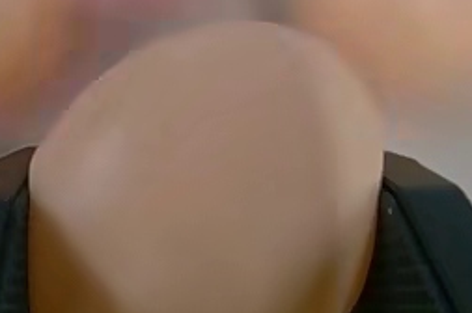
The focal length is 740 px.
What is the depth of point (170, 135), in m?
0.079
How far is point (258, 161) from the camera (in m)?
0.078
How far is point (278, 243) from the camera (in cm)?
7.5
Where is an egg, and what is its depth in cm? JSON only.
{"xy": [206, 179], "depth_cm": 7.7}
